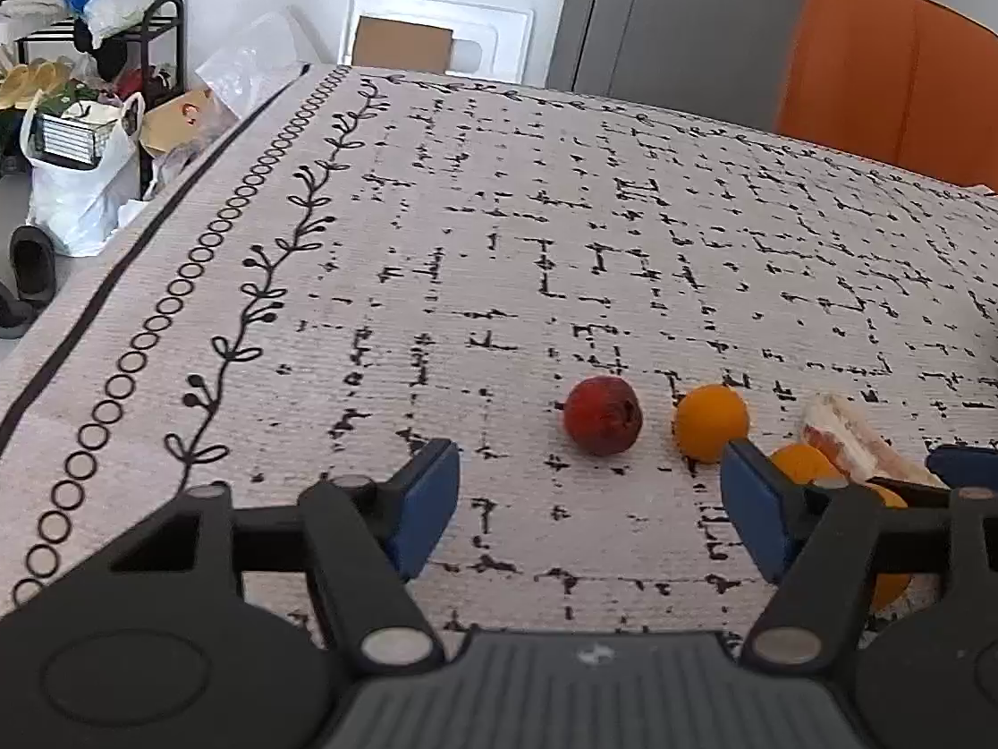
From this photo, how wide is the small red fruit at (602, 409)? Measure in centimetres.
2.4
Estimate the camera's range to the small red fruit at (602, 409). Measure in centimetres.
19.3
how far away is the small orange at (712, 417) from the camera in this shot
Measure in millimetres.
204
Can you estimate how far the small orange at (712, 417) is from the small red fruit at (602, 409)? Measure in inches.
1.4
